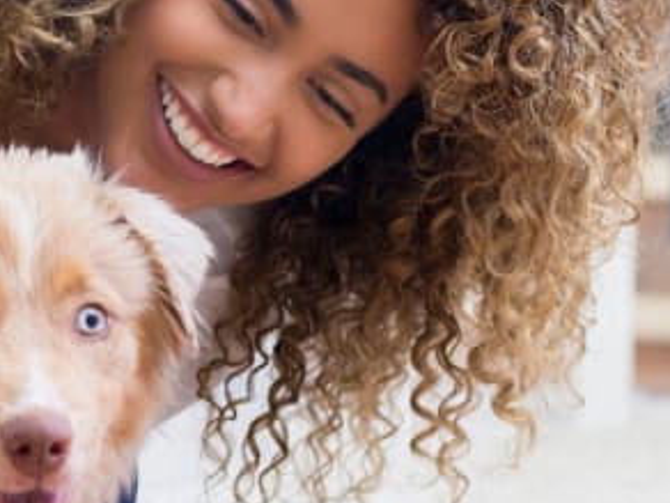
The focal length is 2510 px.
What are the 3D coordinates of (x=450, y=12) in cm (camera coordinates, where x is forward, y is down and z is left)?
(182, -17, -8)

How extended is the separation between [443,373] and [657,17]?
14.2 inches

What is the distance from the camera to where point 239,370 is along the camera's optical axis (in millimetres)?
2029

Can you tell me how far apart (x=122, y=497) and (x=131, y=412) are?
34 cm

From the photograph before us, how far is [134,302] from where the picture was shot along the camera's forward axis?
156cm

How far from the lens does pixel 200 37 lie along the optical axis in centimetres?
176

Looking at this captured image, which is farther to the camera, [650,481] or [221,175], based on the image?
[650,481]

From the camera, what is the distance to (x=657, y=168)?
465cm

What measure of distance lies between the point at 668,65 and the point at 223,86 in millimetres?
435

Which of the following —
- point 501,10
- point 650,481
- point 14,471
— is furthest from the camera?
point 650,481

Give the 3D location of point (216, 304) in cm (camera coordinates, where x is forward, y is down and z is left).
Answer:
(207, 4, 10)

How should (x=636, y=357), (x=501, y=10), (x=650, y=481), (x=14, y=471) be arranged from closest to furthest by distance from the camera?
(x=14, y=471) → (x=501, y=10) → (x=650, y=481) → (x=636, y=357)

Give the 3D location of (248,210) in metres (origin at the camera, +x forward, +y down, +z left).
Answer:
(2.09, -0.03, 0.07)

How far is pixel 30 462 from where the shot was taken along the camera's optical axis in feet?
4.62

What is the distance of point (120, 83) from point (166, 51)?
2.5 inches

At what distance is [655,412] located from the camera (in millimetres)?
3477

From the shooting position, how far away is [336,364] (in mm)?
2037

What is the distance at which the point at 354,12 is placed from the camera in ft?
5.82

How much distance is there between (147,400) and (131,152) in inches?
9.6

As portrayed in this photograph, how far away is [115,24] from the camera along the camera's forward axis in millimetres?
1804

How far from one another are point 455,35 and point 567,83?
0.33ft

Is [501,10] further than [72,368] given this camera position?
Yes

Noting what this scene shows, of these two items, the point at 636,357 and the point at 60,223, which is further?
the point at 636,357
